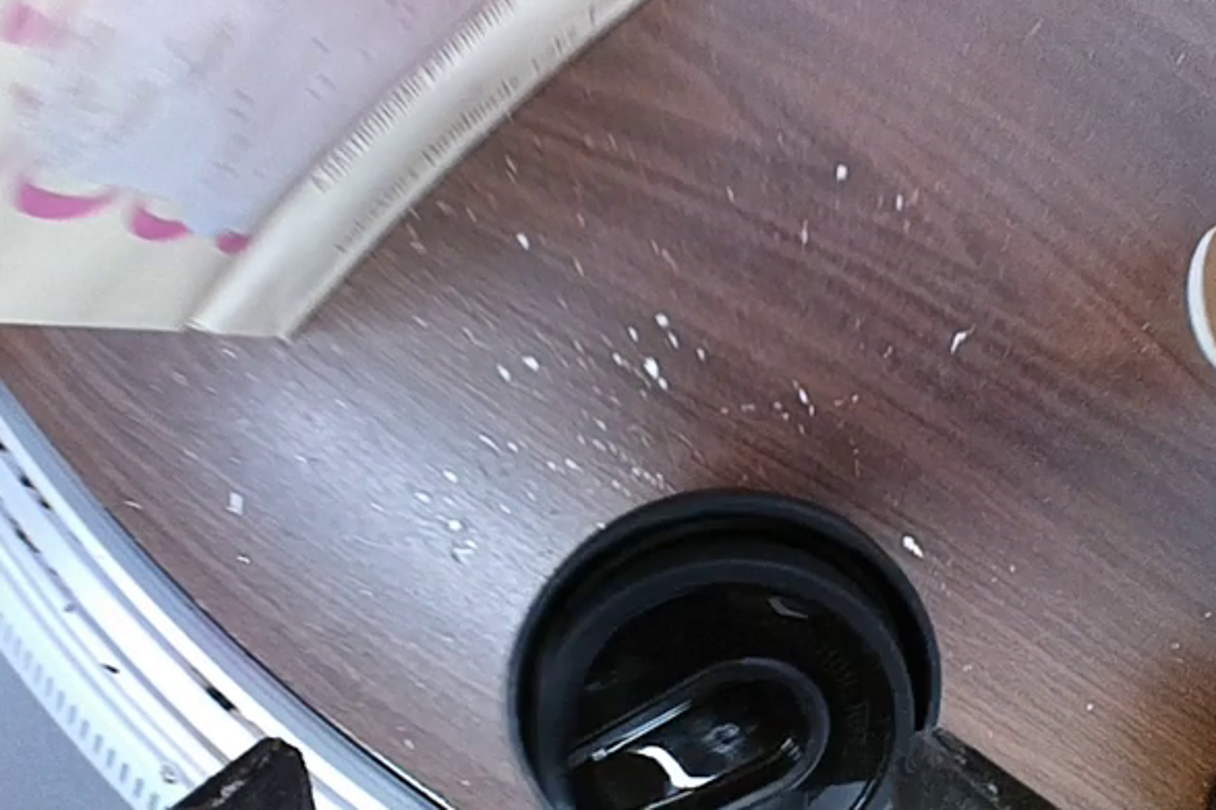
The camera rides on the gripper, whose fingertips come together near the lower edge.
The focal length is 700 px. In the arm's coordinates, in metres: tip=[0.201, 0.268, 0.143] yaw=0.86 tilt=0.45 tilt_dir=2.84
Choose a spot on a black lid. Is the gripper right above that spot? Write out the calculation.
Black lid: at (724, 670)
Where the gripper would land: (633, 711)
Error right in the image ≈ 0.017 m
Error up in the image ≈ 0.008 m
Image right, in the arm's axes = (cos(yaw), sin(yaw)) = (cos(0.86), sin(0.86)) = (0.652, 0.758)
Image up, in the arm's axes = (-sin(yaw), cos(yaw)) = (-0.758, 0.652)
Move = error right · image right + error up · image up = 0.017 · (0.652, 0.758) + 0.008 · (-0.758, 0.652) = (0.005, 0.018) m
Goal = tip + move = (0.201, 0.268) + (0.005, 0.018) = (0.206, 0.286) m
Distance to move = √(0.005² + 0.018²) = 0.019 m
Lined up (within 0.02 m)? 0.019 < 0.02, so yes
